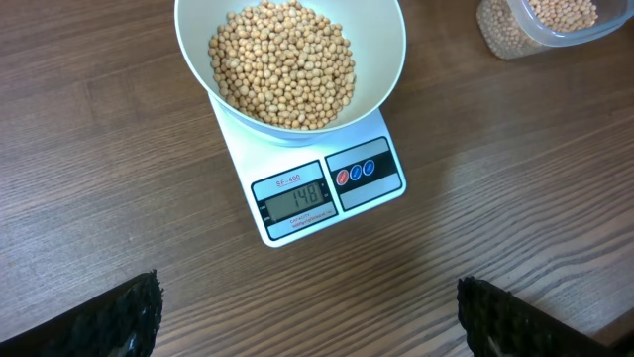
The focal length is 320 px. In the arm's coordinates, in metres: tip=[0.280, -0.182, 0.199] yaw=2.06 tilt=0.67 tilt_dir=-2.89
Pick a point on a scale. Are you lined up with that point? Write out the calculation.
Scale: at (315, 182)
Where the gripper would land if it went straight down: (274, 258)
Error right in the picture: about 0.034 m
Error up in the picture: about 0.069 m
Picture right, in the arm's axes = (cos(yaw), sin(yaw)) = (cos(2.06), sin(2.06)) = (-0.470, 0.883)
Picture up, in the arm's axes = (-sin(yaw), cos(yaw)) = (-0.883, -0.470)
Move = error right * picture right + error up * picture up = 0.034 * (-0.470, 0.883) + 0.069 * (-0.883, -0.470) = (-0.077, -0.002) m
Goal = tip + move = (0.280, -0.182) + (-0.077, -0.002) = (0.203, -0.184) m
Length of the move = sqrt((-0.077)^2 + (-0.002)^2) = 0.077 m
Lined up (within 0.02 m)? 0.077 >= 0.02, so no
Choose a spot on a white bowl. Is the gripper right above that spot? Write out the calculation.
White bowl: at (370, 20)
Where the gripper would land if it went straight down: (274, 258)
Error right in the picture: about 0.070 m
Error up in the picture: about 0.201 m
Picture right, in the arm's axes = (cos(yaw), sin(yaw)) = (cos(2.06), sin(2.06)) = (-0.470, 0.883)
Picture up, in the arm's axes = (-sin(yaw), cos(yaw)) = (-0.883, -0.470)
Move = error right * picture right + error up * picture up = 0.070 * (-0.470, 0.883) + 0.201 * (-0.883, -0.470) = (-0.210, -0.033) m
Goal = tip + move = (0.280, -0.182) + (-0.210, -0.033) = (0.070, -0.215) m
Length of the move = sqrt((-0.210)^2 + (-0.033)^2) = 0.213 m
Lined up (within 0.02 m)? 0.213 >= 0.02, so no
